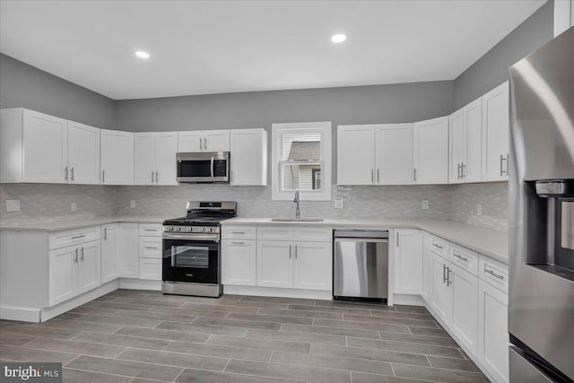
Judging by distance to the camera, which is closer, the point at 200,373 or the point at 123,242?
the point at 200,373

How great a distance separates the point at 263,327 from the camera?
2.78 meters

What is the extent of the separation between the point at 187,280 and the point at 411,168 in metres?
3.15

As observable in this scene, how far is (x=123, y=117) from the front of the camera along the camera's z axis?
4.66 metres

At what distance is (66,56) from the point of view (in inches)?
124

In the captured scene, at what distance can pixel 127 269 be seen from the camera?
388 centimetres

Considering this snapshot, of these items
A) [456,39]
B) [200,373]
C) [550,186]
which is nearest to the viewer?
[550,186]

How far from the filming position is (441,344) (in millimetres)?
2471

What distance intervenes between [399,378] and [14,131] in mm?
4094

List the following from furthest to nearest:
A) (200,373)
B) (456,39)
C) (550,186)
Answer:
(456,39) > (200,373) > (550,186)

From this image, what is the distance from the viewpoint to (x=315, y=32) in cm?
267

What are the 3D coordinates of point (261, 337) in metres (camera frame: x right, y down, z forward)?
(-0.23, 1.31, 2.59)

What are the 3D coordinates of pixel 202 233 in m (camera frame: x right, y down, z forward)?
(-1.07, 0.53, 3.66)

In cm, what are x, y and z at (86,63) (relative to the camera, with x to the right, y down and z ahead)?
(-229, -147, 331)

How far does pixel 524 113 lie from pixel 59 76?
4.72 metres

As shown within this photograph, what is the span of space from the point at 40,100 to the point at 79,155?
2.50 ft

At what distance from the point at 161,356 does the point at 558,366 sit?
7.98 feet

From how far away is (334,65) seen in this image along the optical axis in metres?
3.35

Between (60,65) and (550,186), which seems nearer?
(550,186)

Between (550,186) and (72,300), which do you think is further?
(72,300)

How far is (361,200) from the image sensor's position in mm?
4031

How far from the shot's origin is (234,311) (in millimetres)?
3166

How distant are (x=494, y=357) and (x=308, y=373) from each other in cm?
122
